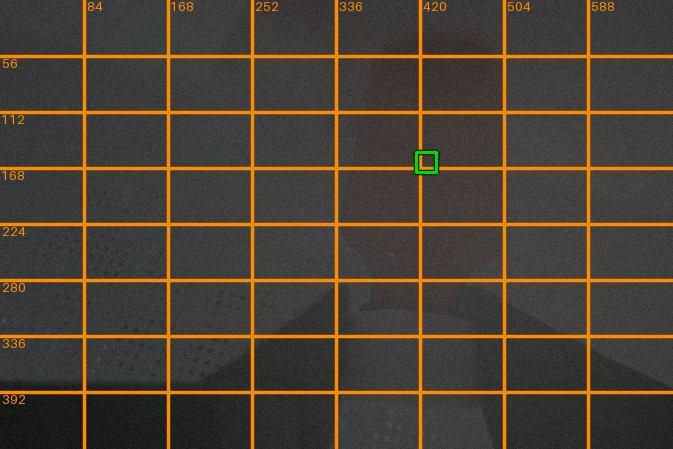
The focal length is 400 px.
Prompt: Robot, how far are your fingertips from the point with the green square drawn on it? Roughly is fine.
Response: approximately 0.04 m

